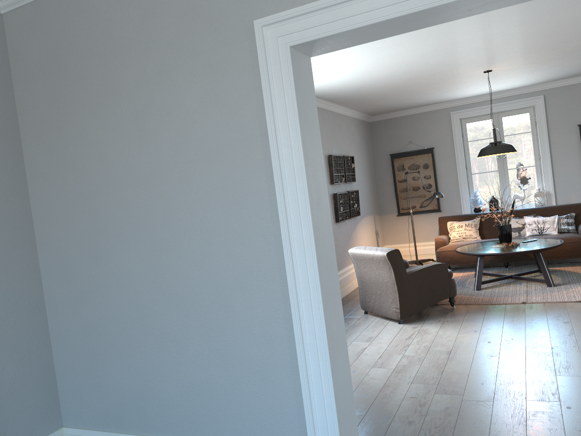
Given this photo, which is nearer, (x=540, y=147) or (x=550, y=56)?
(x=550, y=56)

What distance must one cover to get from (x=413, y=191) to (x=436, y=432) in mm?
6447

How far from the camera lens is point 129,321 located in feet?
8.35

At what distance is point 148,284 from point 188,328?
0.99ft

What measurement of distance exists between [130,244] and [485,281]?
5082 mm

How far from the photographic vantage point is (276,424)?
2.23 m

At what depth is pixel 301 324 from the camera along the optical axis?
2.11 metres

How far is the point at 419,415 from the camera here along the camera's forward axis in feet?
10.4

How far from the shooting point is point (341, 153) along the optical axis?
766 centimetres

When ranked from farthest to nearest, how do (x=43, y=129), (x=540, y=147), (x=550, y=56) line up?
(x=540, y=147), (x=550, y=56), (x=43, y=129)

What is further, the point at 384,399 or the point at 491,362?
the point at 491,362

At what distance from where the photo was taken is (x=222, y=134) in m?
2.22

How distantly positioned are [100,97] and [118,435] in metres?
1.74

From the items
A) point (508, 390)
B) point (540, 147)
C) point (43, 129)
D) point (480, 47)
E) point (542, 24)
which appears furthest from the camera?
point (540, 147)

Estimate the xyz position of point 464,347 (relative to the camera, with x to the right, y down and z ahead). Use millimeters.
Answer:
(1488, 1133, 4306)

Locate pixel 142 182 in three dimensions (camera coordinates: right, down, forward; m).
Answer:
(-0.72, -0.16, 2.43)

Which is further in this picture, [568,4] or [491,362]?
[568,4]

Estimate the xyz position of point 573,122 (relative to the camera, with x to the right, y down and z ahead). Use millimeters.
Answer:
(4446, -1443, 7910)

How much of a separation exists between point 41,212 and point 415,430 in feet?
8.10

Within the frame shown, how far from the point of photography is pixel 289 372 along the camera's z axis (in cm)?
218

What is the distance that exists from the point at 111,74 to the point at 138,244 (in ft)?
2.76

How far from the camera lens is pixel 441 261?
302 inches

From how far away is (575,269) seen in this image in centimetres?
677
